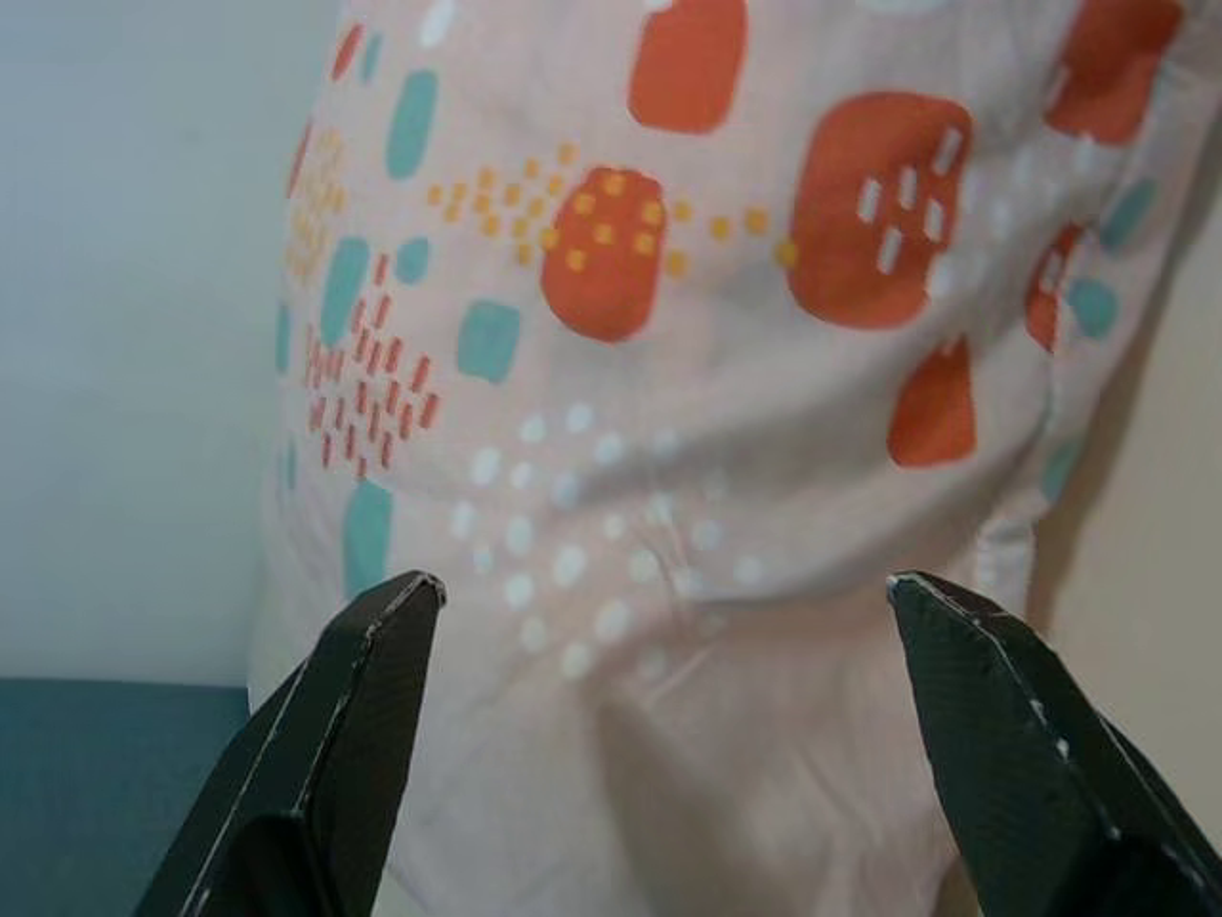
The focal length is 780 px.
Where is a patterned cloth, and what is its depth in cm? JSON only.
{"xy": [701, 314], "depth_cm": 15.7}
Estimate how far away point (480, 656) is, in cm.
16.6
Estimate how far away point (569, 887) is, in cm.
15.6
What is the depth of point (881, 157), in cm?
14.8
